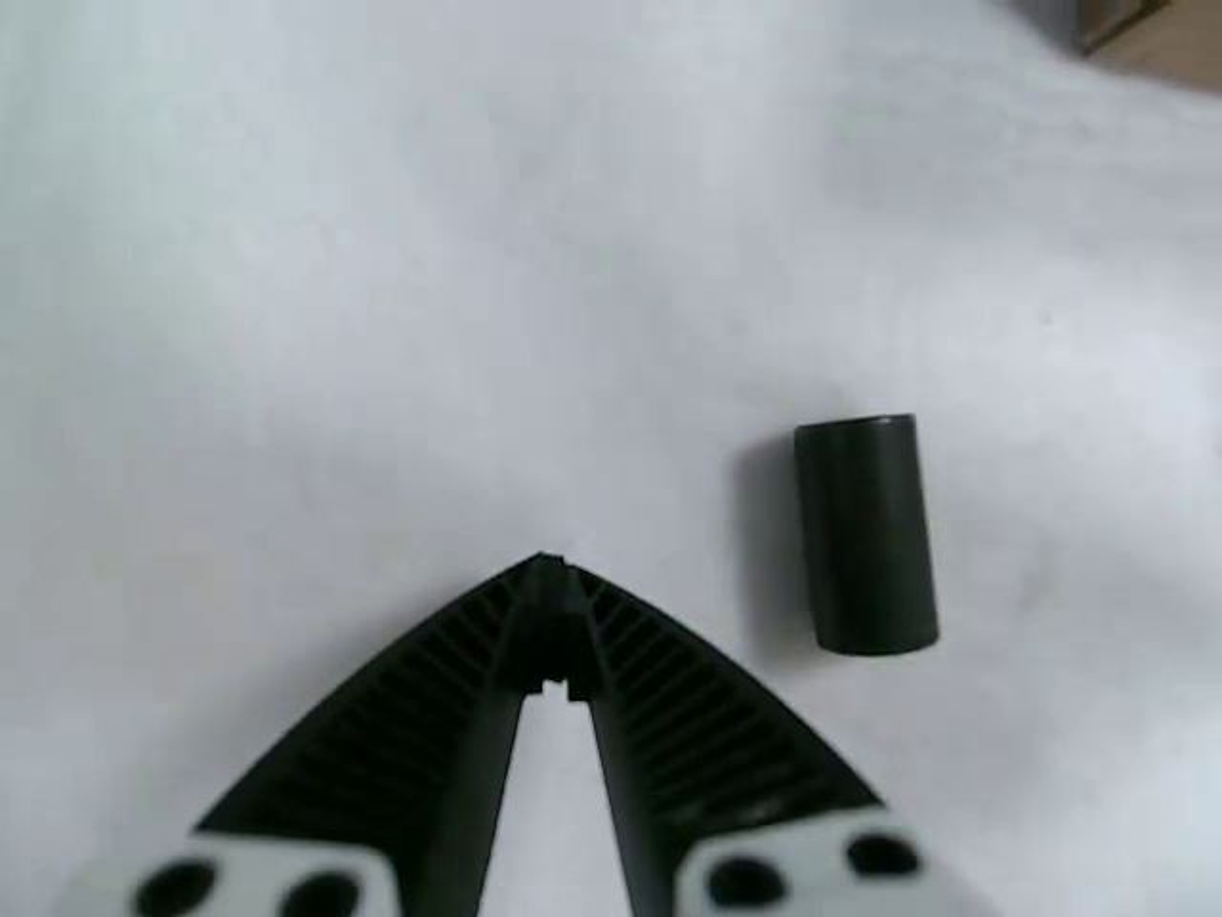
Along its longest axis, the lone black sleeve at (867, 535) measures 0.035 m.
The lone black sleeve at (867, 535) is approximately 0.018 m in width.
